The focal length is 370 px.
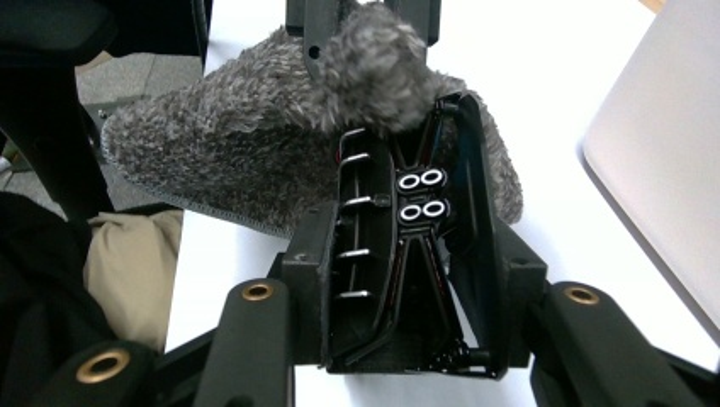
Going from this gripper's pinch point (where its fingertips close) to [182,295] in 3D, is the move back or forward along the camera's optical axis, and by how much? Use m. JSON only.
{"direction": "forward", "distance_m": 0.100}

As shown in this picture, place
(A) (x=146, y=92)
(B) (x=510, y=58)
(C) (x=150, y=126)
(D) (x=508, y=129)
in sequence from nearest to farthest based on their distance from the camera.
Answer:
1. (C) (x=150, y=126)
2. (D) (x=508, y=129)
3. (B) (x=510, y=58)
4. (A) (x=146, y=92)

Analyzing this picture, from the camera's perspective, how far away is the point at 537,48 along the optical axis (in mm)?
383

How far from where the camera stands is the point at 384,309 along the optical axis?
82mm

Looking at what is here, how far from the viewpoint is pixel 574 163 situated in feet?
0.930

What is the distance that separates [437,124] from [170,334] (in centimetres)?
19.1

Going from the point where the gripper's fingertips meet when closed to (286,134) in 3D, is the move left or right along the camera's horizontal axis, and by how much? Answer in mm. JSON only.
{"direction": "left", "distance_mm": 32}

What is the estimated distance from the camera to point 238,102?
10.9cm

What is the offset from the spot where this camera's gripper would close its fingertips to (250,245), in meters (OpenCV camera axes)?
(-0.078, 0.020, 0.121)

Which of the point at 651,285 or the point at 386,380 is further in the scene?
the point at 651,285

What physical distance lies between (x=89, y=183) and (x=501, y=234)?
54.2 cm

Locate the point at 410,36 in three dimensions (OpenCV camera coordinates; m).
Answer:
(0.012, -0.040, 0.088)

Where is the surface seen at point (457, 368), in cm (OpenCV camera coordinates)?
(2.1, 3.6, 7.9)

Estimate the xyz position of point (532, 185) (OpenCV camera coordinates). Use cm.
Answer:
(12.6, -1.3, 26.8)

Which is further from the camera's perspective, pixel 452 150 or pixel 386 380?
pixel 386 380

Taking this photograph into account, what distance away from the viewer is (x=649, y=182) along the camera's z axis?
223mm

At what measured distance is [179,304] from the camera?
21.0 centimetres

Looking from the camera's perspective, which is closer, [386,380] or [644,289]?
[386,380]

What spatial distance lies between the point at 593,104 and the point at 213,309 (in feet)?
1.146

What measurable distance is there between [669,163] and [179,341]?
29.0 centimetres

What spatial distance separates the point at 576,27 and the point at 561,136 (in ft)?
0.643

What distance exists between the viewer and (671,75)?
0.650 feet

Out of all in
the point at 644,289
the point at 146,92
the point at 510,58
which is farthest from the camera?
the point at 146,92

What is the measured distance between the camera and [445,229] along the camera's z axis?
0.282ft

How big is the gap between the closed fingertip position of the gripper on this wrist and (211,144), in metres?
0.064

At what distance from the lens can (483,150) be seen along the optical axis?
7.7 cm

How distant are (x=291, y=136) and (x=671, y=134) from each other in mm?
214
